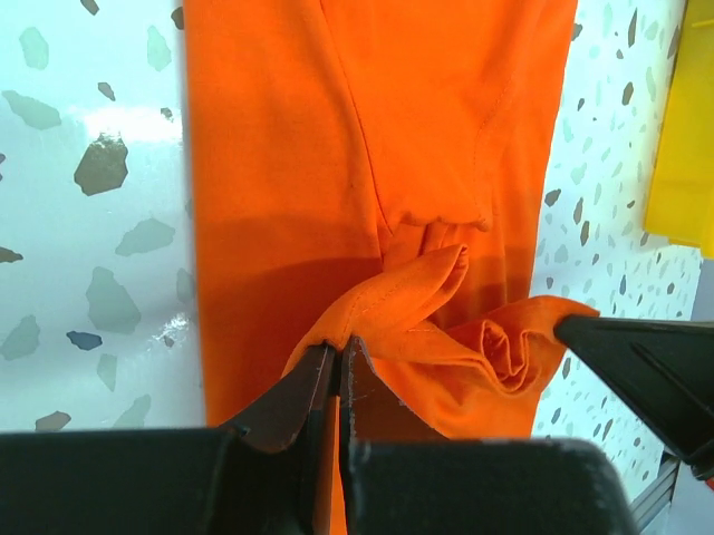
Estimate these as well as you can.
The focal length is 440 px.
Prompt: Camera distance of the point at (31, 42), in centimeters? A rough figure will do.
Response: 13 cm.

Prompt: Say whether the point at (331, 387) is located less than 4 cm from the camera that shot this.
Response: No.

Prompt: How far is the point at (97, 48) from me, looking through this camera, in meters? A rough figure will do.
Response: 0.14 m.

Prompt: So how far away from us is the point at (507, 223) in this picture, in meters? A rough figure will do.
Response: 0.27 m.

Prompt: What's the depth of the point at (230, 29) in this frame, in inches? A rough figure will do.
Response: 6 in.

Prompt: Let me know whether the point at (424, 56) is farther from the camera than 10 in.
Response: No.

